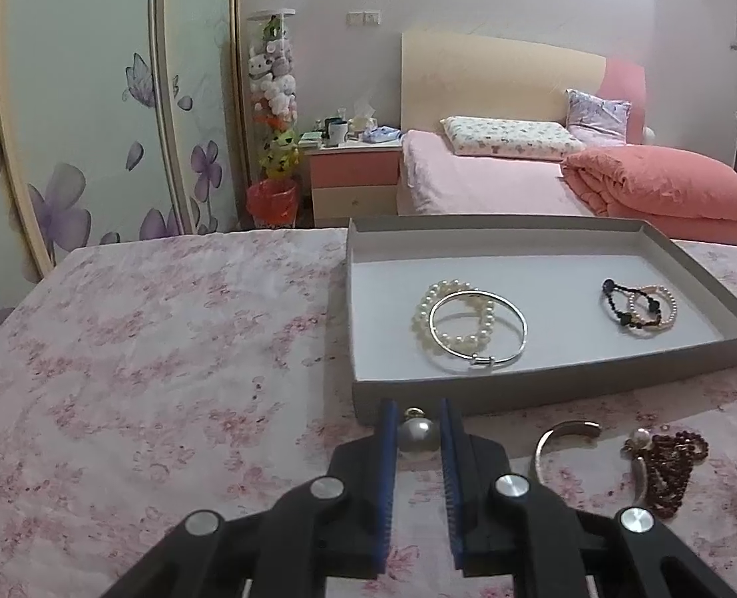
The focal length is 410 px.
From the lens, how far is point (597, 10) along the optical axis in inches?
64.65

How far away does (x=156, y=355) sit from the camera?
10.83 inches

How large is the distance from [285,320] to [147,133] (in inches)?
50.17

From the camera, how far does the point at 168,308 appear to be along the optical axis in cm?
32.5

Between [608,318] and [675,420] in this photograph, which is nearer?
[675,420]

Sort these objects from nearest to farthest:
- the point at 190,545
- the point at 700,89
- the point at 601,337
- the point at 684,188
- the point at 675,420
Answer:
the point at 190,545 → the point at 675,420 → the point at 601,337 → the point at 684,188 → the point at 700,89

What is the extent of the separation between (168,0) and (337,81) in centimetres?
110.1

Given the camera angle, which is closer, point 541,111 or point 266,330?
point 266,330

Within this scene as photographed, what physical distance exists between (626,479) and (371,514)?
7.10 inches

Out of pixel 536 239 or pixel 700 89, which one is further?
pixel 700 89

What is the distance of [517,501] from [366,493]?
1.15 inches

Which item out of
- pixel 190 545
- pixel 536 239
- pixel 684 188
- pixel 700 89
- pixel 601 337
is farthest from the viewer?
pixel 700 89

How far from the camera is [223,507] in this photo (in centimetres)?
17.8

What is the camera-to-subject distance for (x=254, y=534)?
65mm

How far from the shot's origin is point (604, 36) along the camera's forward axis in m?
1.724

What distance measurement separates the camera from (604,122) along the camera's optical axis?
72.21 inches

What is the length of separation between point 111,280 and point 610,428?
0.460 m

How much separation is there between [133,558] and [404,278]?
28.7cm

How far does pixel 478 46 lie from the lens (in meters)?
1.803

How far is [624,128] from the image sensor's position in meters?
1.853

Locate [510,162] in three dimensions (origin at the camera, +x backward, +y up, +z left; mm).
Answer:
(-1655, 608, -614)

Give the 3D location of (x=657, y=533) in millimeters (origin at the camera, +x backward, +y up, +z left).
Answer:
(-49, -41, -49)

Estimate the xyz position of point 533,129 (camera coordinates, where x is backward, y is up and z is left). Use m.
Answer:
(-1.809, 0.864, -0.805)
